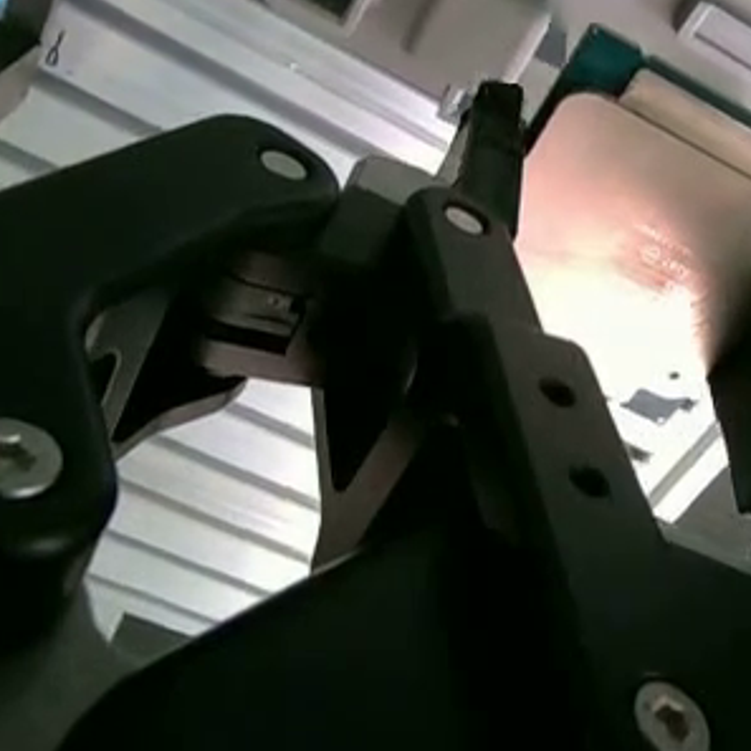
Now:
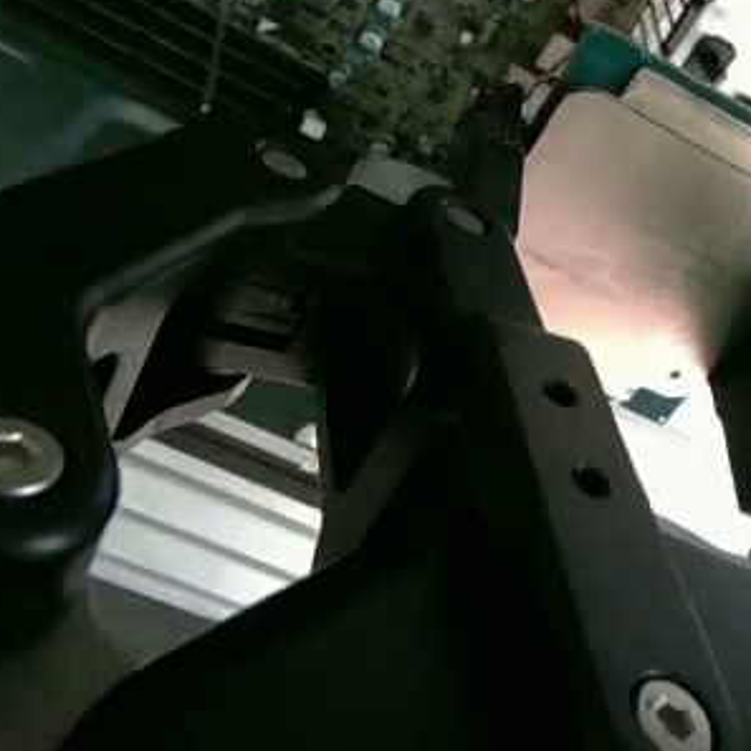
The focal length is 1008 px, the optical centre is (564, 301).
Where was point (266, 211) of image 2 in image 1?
on the gripper
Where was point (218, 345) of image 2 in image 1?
on the gripper
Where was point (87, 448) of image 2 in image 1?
on the gripper
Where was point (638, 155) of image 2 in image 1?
moved
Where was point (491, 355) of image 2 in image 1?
on the gripper
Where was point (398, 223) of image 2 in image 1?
on the gripper
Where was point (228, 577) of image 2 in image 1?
out of view
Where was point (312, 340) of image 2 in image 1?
on the gripper
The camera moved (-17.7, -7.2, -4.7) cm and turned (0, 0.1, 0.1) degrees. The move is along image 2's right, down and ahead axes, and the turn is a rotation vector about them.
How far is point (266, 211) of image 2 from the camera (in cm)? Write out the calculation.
In image 1: it moves with the camera, so can't triangulate
Depth ≈ 9.8 cm
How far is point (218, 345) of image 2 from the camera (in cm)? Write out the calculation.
In image 1: it moves with the camera, so can't triangulate
Depth ≈ 10.3 cm
